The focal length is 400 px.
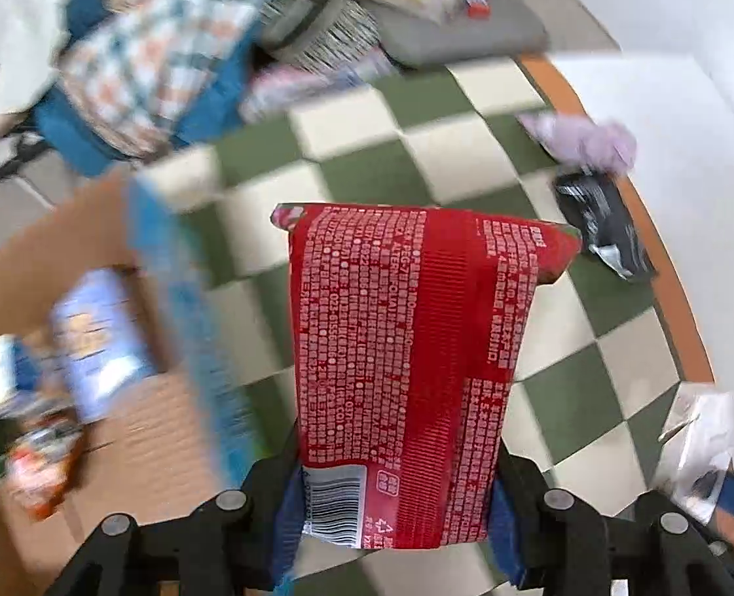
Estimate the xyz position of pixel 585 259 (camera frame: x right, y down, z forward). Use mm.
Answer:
(182, -34, 301)

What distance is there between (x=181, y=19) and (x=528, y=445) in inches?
33.08

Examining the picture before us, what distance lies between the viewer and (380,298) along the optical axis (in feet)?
0.260

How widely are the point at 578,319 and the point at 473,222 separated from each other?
25.5 cm

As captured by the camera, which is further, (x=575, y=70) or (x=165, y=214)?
(x=575, y=70)

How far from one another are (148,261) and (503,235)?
0.531 ft

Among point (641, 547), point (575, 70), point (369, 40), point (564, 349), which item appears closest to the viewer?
point (641, 547)

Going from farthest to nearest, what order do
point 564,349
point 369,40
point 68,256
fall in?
point 369,40
point 564,349
point 68,256

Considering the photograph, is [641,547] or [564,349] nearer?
[641,547]

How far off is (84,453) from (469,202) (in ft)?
1.224

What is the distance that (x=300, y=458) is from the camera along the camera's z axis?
0.286 ft

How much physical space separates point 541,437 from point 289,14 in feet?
2.633

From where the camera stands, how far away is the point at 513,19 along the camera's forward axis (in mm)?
737

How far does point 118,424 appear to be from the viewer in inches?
9.99

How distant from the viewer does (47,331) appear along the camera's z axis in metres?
0.252

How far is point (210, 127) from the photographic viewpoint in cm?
73.0

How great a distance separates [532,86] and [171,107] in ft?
2.140

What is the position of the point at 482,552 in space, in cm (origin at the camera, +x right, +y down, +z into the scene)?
(8.4, 19.0, 24.8)

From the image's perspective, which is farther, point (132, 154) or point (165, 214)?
point (132, 154)

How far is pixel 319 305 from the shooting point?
0.269 feet

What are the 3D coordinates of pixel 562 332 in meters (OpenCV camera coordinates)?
(0.152, 0.026, 0.287)

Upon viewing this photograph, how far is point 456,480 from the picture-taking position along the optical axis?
0.270ft

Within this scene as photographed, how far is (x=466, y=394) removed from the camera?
0.263 feet
